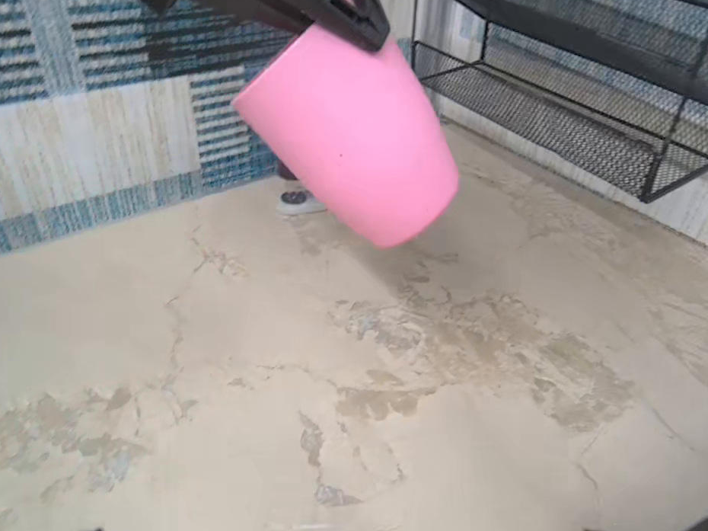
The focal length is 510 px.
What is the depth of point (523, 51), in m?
0.653
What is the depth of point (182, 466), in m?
0.327
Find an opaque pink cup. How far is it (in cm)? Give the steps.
Pixel: (336, 105)
Endpoints: (288, 46), (441, 213)
Apparent size = √((441 - 288)² + (213 - 46)²) = 226 px
True size ≈ 9.8 cm
Depth = focal length × true size / apparent size = 510 × 9.8 / 226 = 22.1 cm
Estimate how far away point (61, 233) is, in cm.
59.9
